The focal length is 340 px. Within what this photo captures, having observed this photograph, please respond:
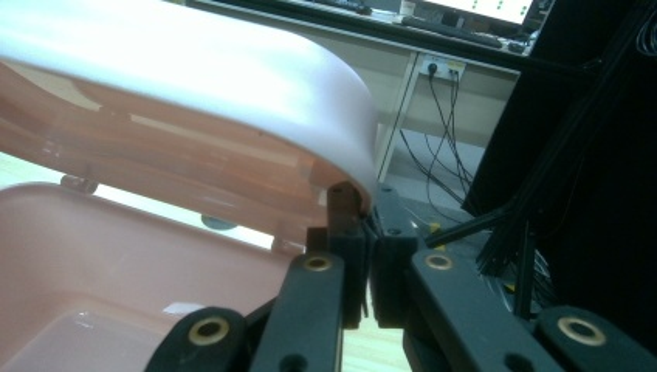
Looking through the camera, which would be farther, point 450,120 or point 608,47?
point 450,120

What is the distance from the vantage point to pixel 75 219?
0.226m

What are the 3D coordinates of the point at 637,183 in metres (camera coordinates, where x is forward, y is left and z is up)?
(0.938, -0.869, 0.007)

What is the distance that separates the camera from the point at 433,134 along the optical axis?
1.580 metres

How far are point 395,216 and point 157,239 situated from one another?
190 millimetres

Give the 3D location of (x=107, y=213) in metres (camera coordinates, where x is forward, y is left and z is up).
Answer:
(0.219, 0.144, -0.018)

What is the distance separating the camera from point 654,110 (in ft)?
3.026

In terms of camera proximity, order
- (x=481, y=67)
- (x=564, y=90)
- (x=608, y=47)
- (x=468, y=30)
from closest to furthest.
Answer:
(x=608, y=47), (x=564, y=90), (x=481, y=67), (x=468, y=30)

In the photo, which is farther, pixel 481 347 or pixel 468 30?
pixel 468 30

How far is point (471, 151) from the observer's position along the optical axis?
159.0 cm

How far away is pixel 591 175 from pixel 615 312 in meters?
0.429

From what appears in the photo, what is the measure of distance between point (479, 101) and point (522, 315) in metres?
0.869

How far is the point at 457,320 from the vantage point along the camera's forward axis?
2.14 inches

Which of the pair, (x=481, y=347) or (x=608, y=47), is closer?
(x=481, y=347)

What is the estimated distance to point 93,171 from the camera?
0.681 ft

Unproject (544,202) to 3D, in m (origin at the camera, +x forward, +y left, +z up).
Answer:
(1.145, -0.742, -0.055)

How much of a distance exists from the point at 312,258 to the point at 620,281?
121.7 cm

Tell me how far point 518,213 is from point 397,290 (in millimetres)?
1284

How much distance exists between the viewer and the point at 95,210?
0.719ft

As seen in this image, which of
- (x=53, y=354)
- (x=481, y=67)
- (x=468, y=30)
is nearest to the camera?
(x=53, y=354)

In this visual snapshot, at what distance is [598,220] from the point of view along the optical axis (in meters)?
1.046

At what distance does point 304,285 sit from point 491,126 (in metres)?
1.635

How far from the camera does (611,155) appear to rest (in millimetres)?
1041
